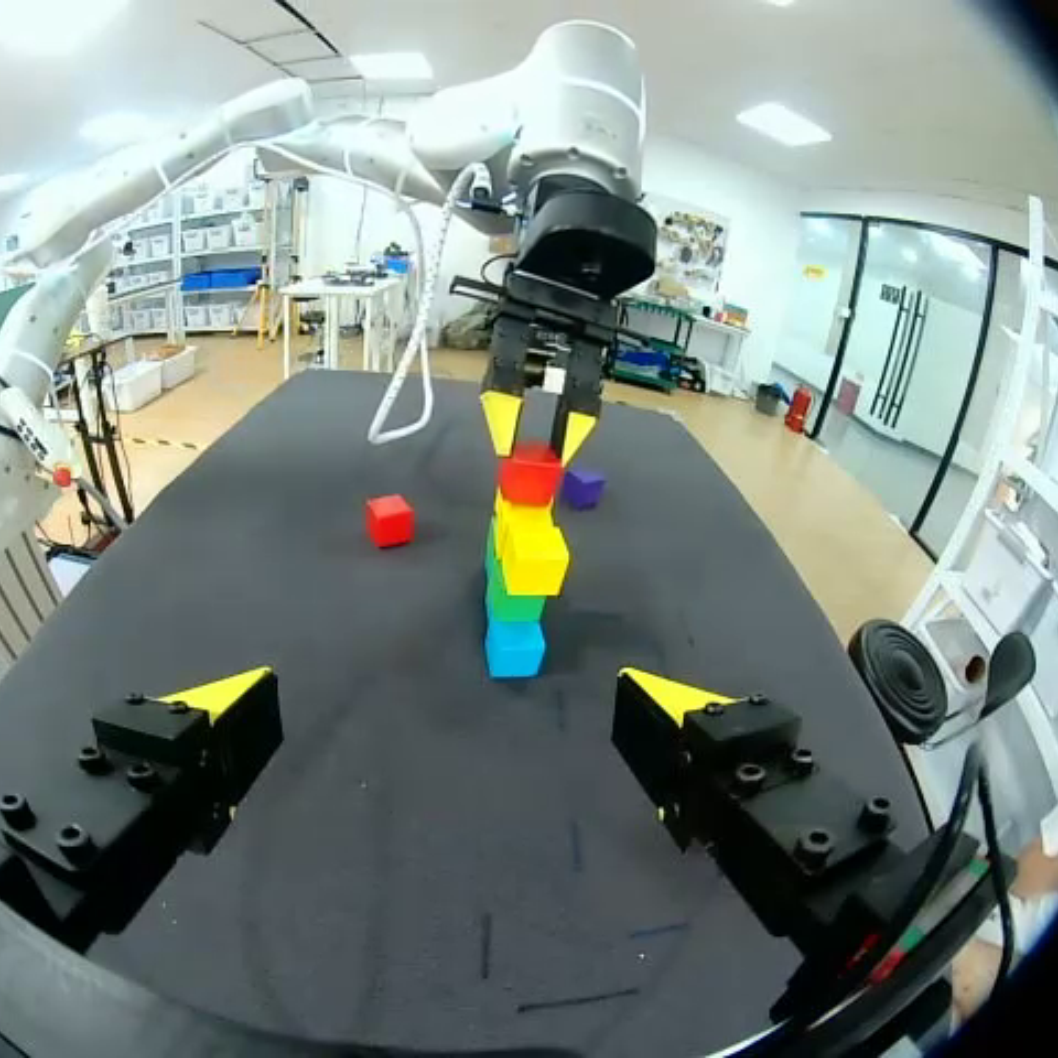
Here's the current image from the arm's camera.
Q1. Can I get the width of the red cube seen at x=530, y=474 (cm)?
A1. 3.7cm

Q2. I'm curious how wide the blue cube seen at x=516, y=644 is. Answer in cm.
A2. 3.5cm

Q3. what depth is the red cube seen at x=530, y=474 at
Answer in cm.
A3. 27.6cm

